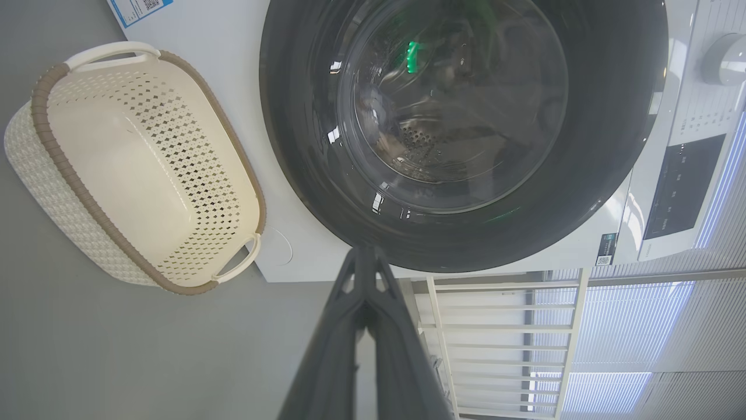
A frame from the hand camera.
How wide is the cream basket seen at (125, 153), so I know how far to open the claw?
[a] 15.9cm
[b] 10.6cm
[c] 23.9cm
[c] 23.9cm
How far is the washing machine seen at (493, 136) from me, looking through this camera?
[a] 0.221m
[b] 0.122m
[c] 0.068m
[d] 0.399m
[d] 0.399m
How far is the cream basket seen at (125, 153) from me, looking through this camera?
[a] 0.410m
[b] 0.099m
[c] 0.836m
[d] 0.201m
[a] 0.410m
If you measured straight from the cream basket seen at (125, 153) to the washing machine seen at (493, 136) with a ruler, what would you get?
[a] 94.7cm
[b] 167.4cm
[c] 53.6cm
[c] 53.6cm
